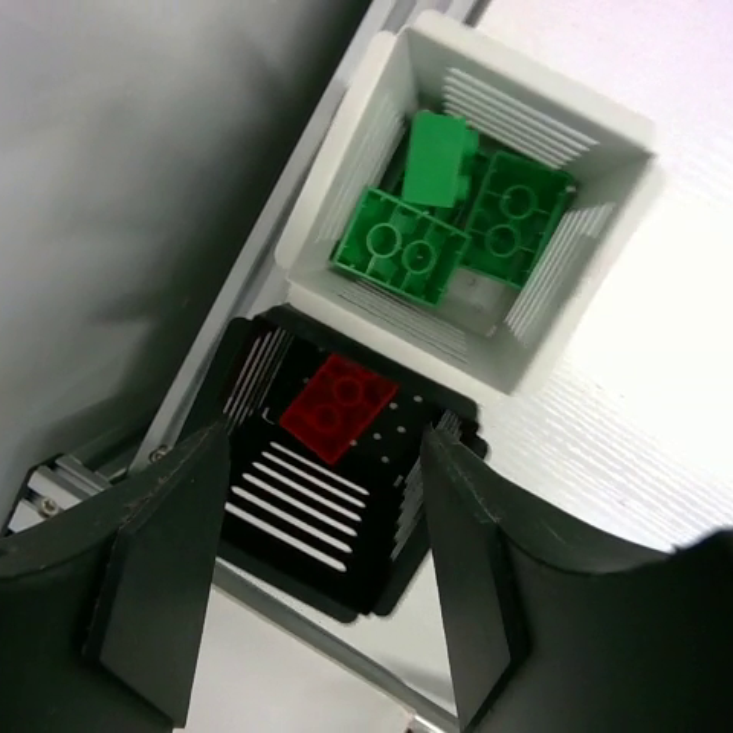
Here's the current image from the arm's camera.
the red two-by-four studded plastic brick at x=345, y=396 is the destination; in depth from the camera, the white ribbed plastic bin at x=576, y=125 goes farther
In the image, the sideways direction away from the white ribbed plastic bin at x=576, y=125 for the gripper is left.
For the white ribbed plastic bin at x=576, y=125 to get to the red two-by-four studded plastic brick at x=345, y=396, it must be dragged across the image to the left.
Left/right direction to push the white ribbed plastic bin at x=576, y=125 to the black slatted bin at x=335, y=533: left.
